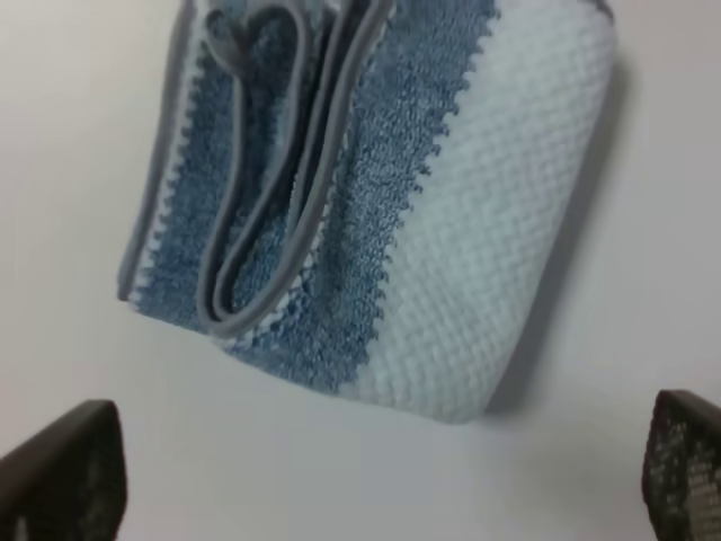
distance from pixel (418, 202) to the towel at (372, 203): 19 mm.
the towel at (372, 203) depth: 275 mm.
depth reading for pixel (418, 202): 277 mm.
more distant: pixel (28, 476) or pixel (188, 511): Pixel (188, 511).
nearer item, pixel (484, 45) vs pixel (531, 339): Pixel (484, 45).
